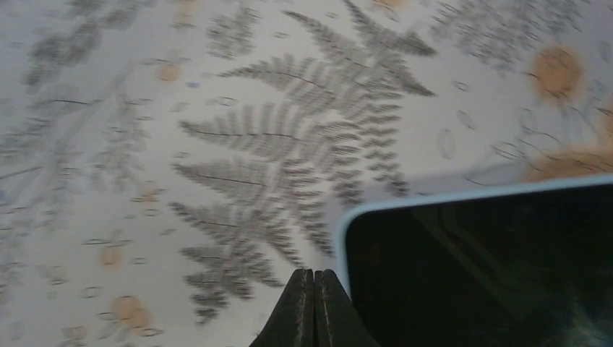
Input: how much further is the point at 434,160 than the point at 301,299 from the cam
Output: About 6.2 centimeters.
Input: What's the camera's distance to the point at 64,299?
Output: About 13.9 centimeters.
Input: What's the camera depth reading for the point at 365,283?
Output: About 12.3 centimeters.
